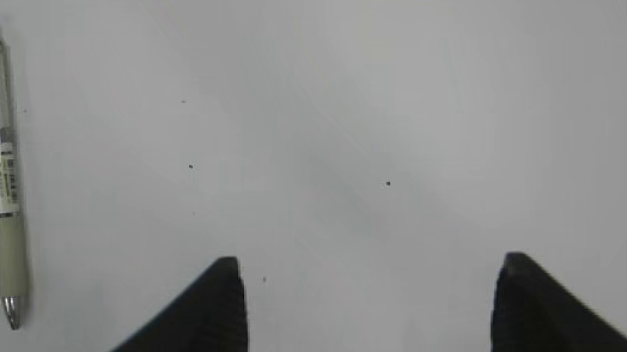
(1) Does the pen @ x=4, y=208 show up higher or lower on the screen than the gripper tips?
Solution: In the frame, the pen @ x=4, y=208 appears higher than the gripper tips.
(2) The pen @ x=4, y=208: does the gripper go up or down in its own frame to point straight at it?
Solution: Move down.
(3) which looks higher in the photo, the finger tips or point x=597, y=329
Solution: In the photo, the finger tips appear higher than point x=597, y=329.
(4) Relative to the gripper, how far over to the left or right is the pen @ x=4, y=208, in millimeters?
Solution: 171 millimeters to the left.
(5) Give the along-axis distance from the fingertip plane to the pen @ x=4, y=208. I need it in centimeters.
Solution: Looks like 15.0 centimeters.
